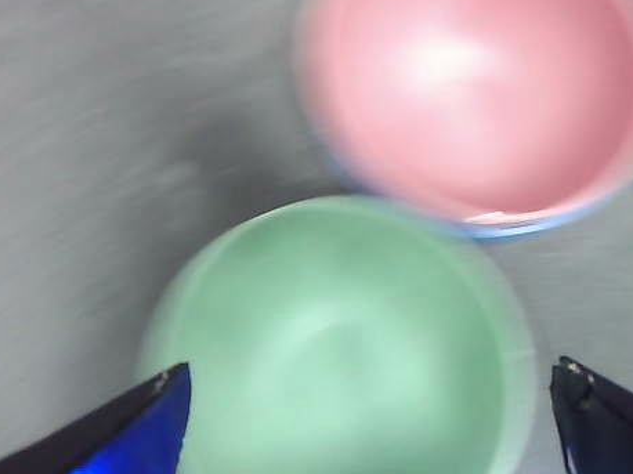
The approach depth from the fingertips to the green bowl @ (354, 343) is about 16.8 cm.
The left-right offset of the green bowl with respect to the end effector is 0.9 cm to the left.
